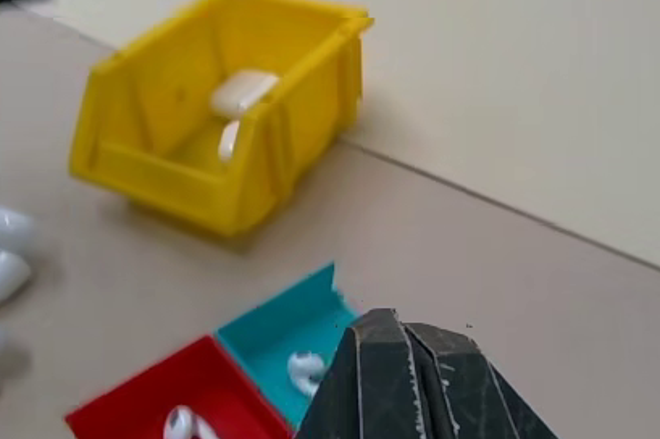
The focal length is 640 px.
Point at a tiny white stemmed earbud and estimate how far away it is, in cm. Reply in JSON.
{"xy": [307, 367], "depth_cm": 30.1}
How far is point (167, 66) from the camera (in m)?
0.394
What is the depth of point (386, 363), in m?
0.073
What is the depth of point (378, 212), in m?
0.402
